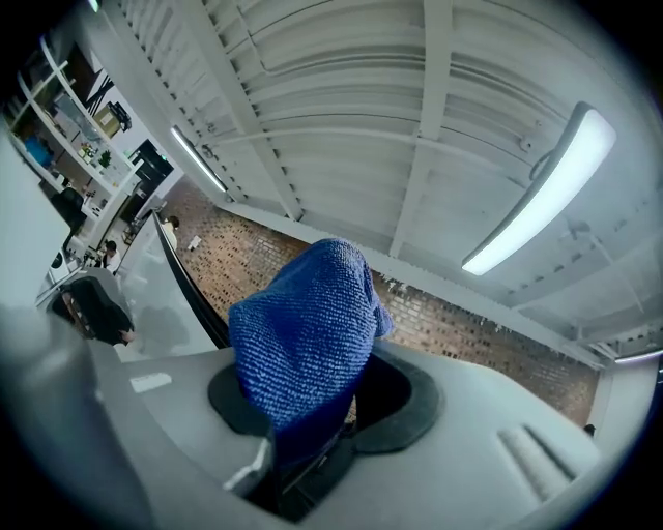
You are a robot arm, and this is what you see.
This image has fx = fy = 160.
How far away does the surface at (466, 199) sit from the point where this was shot? Answer in a sentence.
The distance from the camera to the surface at (466, 199) comes out to 2.8ft.
Find out if the cloth @ (305, 332) is farther than 0.4ft from the camera
no
Quick one: depth of the surface at (354, 227)? Answer in a sentence.
The estimated depth of the surface at (354, 227) from the camera is 6.4ft.
Relative to the camera, is the surface at (361, 120) nearer than the surface at (413, 261)?
yes
Camera-to-surface at (260, 229) range? Answer in a sentence.
The distance between the lens and the surface at (260, 229) is 7.5ft.
Tell me the distance from the viewpoint to the surface at (281, 152). Answer in a sentence.
The distance from the camera to the surface at (281, 152) comes out to 4.5ft.
Depth reading at the surface at (428, 287)? Answer in a sentence.
In this image, the depth of the surface at (428, 287) is roughly 4.9ft.
What's the spatial distance between the cloth @ (305, 332) and the surface at (413, 261)? Answer in a sentence.
Between the cloth @ (305, 332) and the surface at (413, 261), the distance is 6.1ft.
